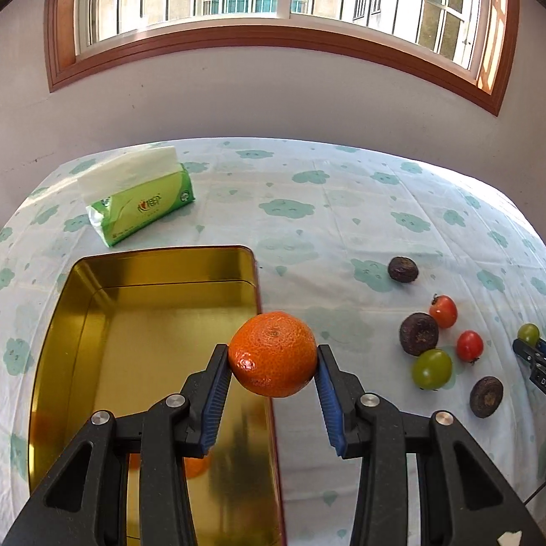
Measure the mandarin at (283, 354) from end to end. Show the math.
Actual size ≈ 3.7 cm
Edge pixels: (228, 354), (316, 354)
Size in the image = 316 − 228 = 88 px
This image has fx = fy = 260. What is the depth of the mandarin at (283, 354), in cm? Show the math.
Depth = focal length × actual size ÷ size in the image = 260 × 3.7 ÷ 88 = 10.9 cm
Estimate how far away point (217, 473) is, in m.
0.146
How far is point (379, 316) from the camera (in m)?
0.238
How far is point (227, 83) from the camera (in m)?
0.551
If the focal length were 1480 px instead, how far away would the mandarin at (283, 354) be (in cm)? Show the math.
Depth = focal length × actual size ÷ size in the image = 1480 × 3.7 ÷ 88 = 62.2 cm
